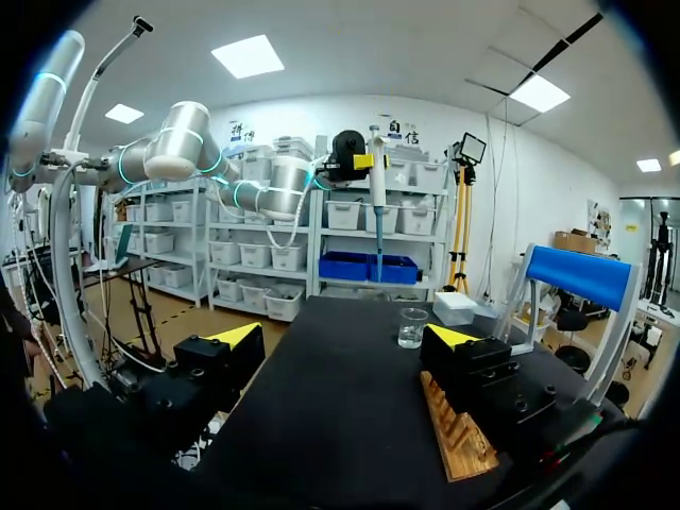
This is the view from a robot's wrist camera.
The camera sees the spot at pixel (354,203) at a depth of 181 centimeters.
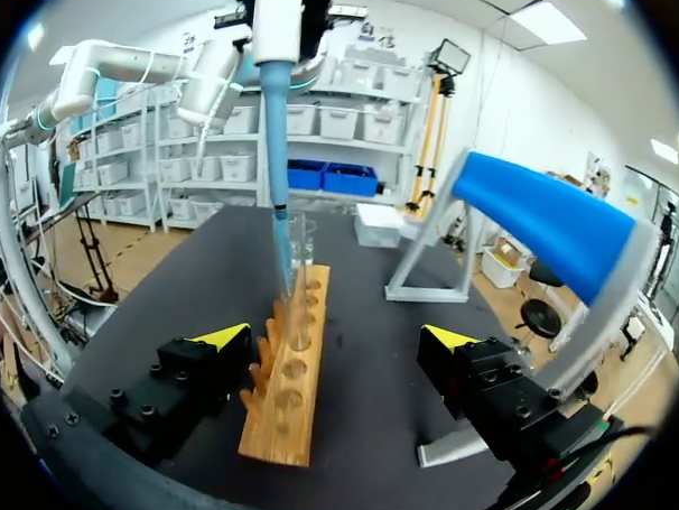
The camera sees the spot at pixel (445,221) at a depth of 247 centimeters.
